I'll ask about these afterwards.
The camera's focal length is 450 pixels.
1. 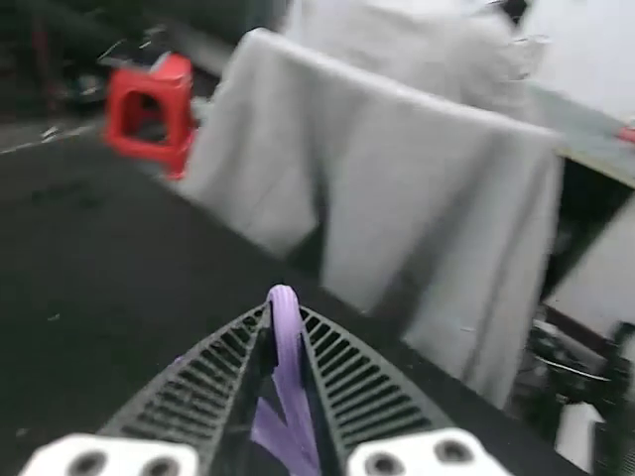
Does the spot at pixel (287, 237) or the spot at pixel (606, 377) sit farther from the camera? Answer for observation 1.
the spot at pixel (606, 377)
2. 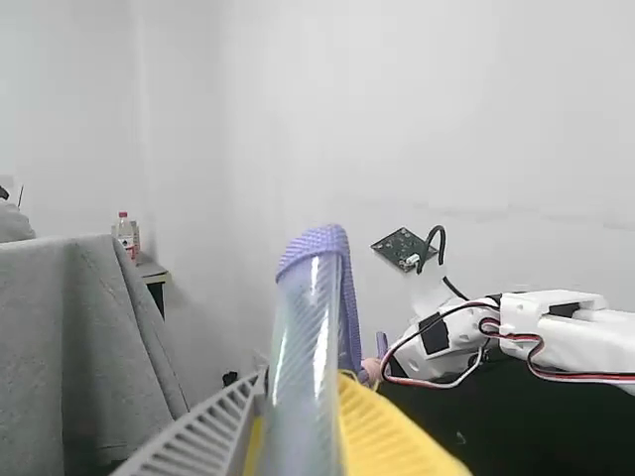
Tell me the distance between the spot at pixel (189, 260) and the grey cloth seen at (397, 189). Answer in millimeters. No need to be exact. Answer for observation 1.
roughly 309 mm
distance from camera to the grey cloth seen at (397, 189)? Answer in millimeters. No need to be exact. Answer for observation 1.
roughly 656 mm
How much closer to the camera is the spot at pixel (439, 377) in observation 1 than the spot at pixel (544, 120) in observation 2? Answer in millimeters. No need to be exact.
286 mm
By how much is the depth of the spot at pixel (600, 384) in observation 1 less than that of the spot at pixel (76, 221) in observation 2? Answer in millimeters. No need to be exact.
426 mm
